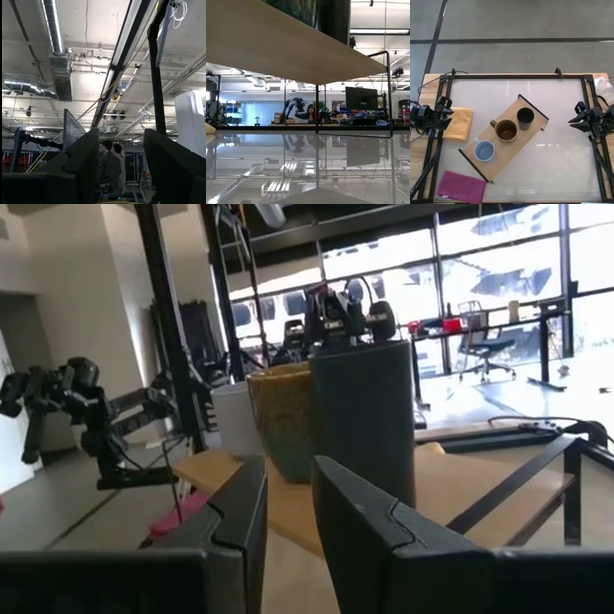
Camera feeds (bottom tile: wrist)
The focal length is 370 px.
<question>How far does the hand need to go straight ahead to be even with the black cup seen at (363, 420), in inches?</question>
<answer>Roughly 5.7 inches</answer>
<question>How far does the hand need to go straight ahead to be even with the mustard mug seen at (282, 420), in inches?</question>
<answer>Roughly 8.7 inches</answer>
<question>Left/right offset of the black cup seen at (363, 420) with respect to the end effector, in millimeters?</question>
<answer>Right: 59 millimeters</answer>
